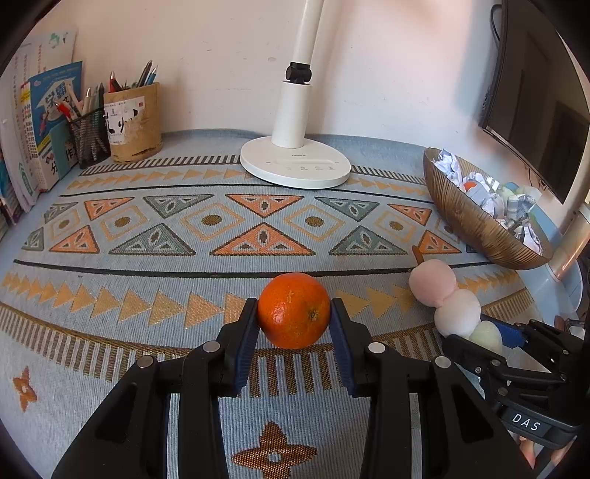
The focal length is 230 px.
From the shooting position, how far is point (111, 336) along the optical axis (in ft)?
0.355

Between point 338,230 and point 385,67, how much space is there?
0.337m

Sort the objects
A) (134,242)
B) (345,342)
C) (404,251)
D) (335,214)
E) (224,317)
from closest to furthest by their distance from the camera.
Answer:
(345,342) → (224,317) → (134,242) → (404,251) → (335,214)

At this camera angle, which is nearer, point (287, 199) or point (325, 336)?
point (325, 336)

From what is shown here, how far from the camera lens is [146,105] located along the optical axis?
23.1cm

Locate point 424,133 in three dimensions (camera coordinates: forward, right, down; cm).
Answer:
(38.8, 28.6, -24.6)

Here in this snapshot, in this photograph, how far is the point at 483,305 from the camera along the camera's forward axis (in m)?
0.174

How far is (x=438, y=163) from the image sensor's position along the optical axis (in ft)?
0.920

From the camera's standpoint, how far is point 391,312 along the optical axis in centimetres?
16.0

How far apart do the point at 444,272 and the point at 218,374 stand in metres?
0.167

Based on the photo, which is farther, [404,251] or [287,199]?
[287,199]

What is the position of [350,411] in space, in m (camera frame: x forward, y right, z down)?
(0.105, 0.034, 0.098)

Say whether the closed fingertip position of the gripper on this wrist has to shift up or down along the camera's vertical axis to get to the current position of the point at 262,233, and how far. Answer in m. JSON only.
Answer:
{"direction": "up", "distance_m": 0.047}

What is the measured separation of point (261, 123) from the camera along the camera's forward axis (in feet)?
1.169

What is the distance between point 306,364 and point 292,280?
0.058m

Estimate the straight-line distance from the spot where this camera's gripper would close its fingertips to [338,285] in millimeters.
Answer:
55

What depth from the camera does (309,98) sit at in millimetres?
269

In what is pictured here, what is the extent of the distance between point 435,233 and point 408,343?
17.2cm

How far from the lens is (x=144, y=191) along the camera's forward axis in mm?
225

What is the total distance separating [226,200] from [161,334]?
6.00 inches

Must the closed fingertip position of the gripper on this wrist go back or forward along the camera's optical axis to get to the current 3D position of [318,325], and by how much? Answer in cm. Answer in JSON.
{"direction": "back", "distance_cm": 2.5}

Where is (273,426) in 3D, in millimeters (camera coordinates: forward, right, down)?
(95, -11, 98)

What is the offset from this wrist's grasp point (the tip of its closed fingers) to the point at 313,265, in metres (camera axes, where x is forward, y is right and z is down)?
(0.053, 0.017, -0.019)

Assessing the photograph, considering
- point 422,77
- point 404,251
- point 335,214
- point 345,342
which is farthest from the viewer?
point 422,77

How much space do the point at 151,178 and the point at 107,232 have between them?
0.106 meters

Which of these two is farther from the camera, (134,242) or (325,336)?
(134,242)

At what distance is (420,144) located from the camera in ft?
1.337
